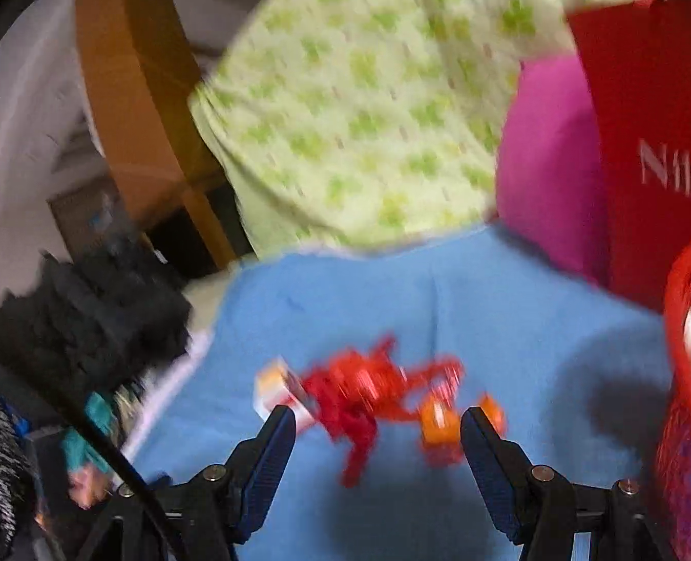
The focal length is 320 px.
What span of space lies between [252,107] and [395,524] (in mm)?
1176

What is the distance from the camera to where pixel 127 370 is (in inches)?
23.05

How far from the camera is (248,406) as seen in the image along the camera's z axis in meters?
0.403

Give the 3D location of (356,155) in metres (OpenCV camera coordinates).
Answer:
(0.028, -0.387, 0.918)

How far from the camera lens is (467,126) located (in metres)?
0.780

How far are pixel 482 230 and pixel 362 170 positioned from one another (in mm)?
435

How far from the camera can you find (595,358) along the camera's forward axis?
22.2 centimetres

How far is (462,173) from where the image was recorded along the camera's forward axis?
0.786 m

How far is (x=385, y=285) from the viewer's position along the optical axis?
567mm

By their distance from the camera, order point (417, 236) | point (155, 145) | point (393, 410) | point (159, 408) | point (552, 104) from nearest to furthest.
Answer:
point (393, 410) < point (552, 104) < point (159, 408) < point (417, 236) < point (155, 145)

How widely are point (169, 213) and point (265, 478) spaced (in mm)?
1165

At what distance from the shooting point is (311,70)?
2.855 feet

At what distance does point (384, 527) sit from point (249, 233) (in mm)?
1120

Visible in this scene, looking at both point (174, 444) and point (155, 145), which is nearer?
point (174, 444)

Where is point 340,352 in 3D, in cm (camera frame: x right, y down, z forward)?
(-0.7, 9.9, 42.4)

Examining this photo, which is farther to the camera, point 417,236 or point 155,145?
point 155,145

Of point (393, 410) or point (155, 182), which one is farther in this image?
point (155, 182)

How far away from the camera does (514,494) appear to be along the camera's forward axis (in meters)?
0.056

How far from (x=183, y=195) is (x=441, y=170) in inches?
32.94

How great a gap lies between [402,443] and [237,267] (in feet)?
2.843

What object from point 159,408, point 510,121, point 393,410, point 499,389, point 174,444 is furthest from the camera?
point 159,408

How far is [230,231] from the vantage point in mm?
1100

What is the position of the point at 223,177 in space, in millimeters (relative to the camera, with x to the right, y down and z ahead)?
(-477, -411, 1115)
